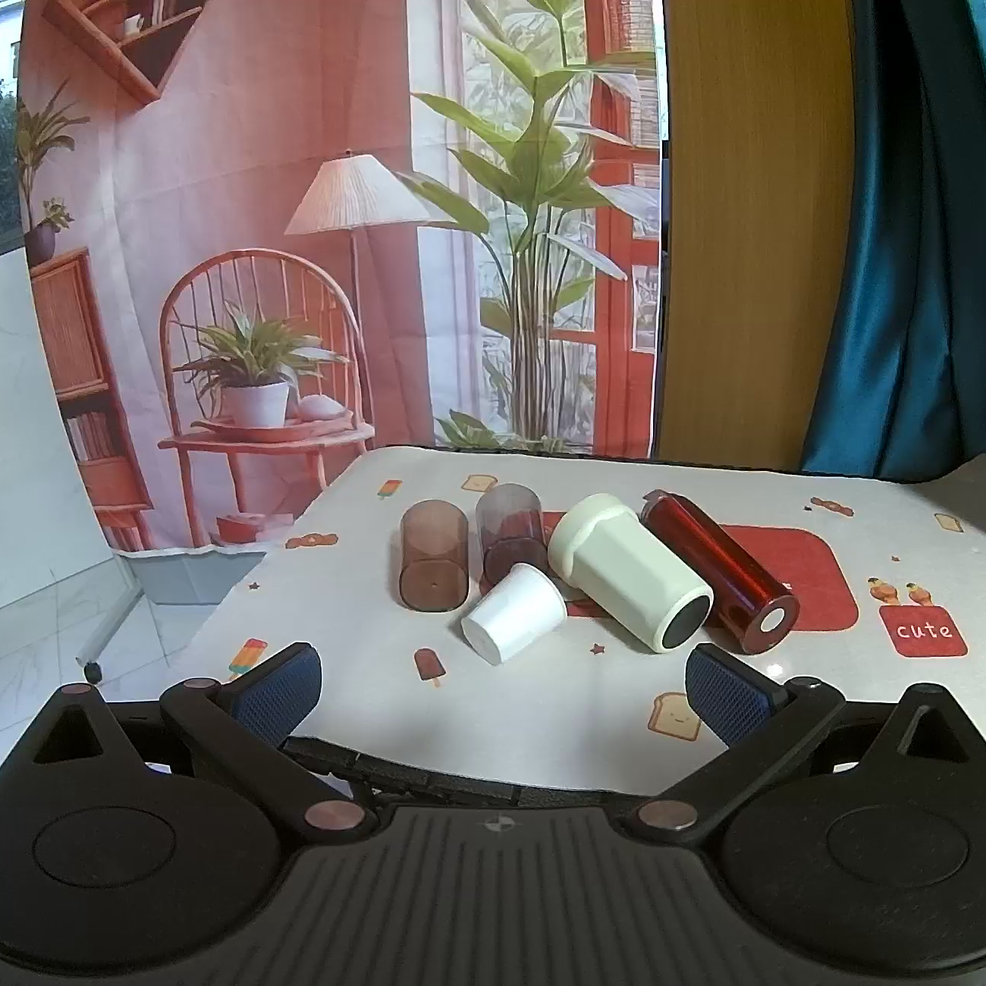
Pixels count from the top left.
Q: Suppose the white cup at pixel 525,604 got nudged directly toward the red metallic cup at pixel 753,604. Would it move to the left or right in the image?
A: Right
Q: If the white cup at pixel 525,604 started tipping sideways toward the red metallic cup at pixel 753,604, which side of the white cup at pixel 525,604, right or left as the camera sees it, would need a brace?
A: Right
